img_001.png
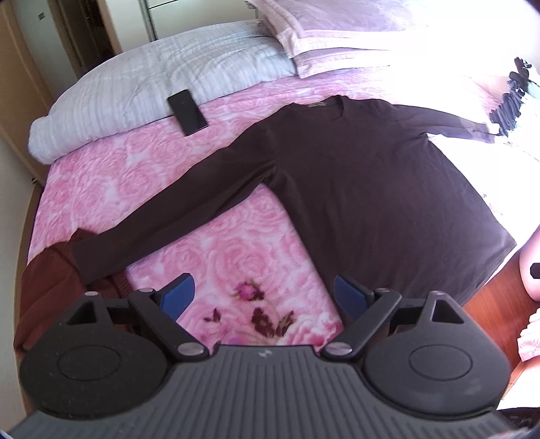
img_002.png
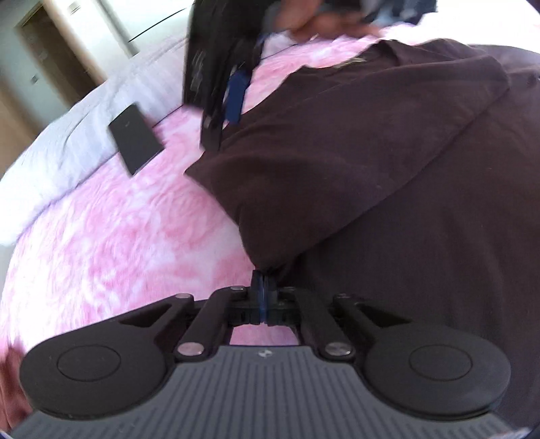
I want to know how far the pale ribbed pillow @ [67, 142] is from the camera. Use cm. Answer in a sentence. The pale ribbed pillow @ [67, 142] sits about 38.6 centimetres away.
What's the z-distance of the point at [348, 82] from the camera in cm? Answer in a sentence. The camera is 25.7 centimetres from the point at [348, 82].
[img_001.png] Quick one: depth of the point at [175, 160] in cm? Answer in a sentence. That's 59.3 centimetres.
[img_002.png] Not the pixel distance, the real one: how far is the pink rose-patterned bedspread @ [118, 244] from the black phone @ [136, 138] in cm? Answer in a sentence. It's about 20.4 centimetres.
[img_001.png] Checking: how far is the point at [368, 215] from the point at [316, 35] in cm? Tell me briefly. roughly 63.2 centimetres
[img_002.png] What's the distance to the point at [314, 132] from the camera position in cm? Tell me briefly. Looks like 22.9 centimetres.
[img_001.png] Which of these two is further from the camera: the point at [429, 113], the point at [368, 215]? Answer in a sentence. The point at [429, 113] is further.
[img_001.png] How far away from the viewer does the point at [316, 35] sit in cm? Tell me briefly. Estimated at 65.6 centimetres.
